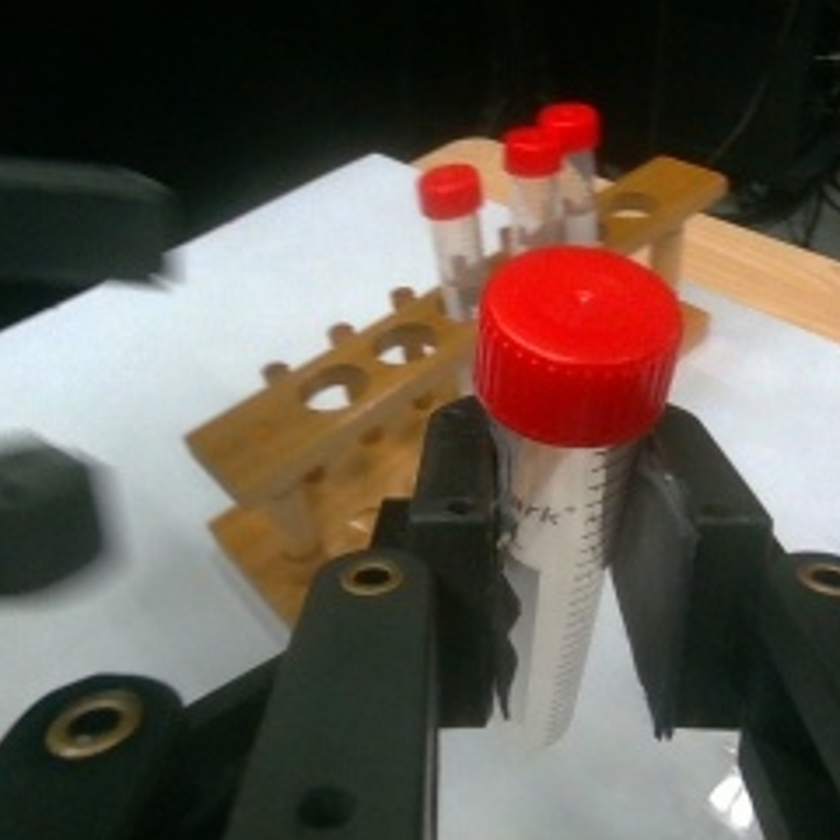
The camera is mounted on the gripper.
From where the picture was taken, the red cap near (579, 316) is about 63 mm away.
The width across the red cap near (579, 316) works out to 16 mm.
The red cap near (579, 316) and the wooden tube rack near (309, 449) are 174 mm apart.
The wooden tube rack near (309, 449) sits 226 mm from the camera.
